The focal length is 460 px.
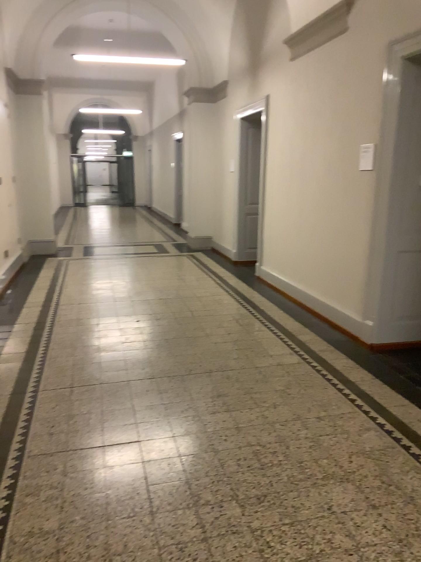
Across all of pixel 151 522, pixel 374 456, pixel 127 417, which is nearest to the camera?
pixel 151 522

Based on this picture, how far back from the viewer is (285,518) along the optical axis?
2.08 metres

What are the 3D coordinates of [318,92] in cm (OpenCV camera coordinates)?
(114, -192, 488)

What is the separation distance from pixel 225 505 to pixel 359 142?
3.30 metres

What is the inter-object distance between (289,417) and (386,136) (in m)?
2.37

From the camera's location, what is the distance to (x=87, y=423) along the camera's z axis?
9.32 feet

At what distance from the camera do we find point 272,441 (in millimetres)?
2686

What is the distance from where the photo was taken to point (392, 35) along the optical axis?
3.70 metres

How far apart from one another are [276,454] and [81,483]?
104 centimetres

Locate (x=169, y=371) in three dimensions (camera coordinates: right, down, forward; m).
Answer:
(-0.32, 0.75, 3.62)

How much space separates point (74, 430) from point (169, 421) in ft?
1.85

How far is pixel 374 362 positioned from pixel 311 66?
3195 mm

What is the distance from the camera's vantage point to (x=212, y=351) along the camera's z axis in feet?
13.2

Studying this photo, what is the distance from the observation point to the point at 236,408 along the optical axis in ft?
10.0

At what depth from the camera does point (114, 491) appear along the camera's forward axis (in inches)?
88.3

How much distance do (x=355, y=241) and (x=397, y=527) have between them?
2.80 meters

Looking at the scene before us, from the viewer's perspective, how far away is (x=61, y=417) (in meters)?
2.92

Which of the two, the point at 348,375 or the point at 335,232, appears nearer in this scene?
the point at 348,375

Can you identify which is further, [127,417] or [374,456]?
[127,417]

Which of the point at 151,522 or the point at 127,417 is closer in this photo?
the point at 151,522

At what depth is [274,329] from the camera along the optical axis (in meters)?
4.59

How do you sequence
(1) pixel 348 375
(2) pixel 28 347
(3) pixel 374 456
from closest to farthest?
1. (3) pixel 374 456
2. (1) pixel 348 375
3. (2) pixel 28 347

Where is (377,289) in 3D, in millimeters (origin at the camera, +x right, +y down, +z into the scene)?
(1423, 127, 3945)
